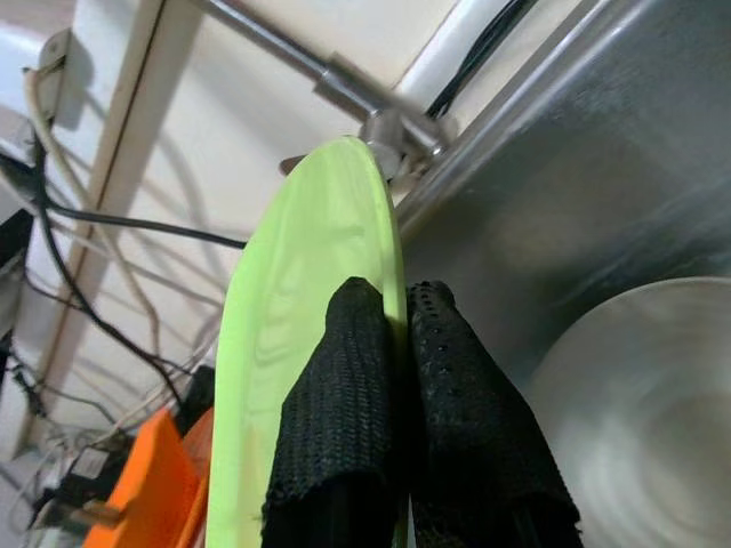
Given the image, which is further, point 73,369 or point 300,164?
point 73,369

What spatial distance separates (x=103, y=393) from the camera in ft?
2.081

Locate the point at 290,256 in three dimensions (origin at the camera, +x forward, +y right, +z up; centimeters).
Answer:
(21.5, -3.3, 0.7)

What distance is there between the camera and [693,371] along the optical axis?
0.879 feet

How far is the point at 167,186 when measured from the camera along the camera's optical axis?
0.404 m

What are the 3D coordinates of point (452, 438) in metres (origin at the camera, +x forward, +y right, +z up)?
(0.059, 0.012, -0.022)

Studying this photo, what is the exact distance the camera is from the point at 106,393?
634 mm

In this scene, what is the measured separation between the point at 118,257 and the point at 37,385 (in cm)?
32.6

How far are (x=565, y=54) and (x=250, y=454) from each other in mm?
249

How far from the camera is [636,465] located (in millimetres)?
264

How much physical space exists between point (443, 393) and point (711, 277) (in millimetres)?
277

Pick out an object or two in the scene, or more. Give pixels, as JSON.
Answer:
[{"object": "plate", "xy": [310, 331]}]

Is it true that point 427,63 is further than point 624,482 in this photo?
Yes

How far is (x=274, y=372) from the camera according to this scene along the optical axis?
216mm

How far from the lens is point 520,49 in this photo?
28.0 cm

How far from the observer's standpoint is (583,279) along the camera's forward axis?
290mm

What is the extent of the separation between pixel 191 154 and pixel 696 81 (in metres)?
0.343

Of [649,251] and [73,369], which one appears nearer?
[649,251]
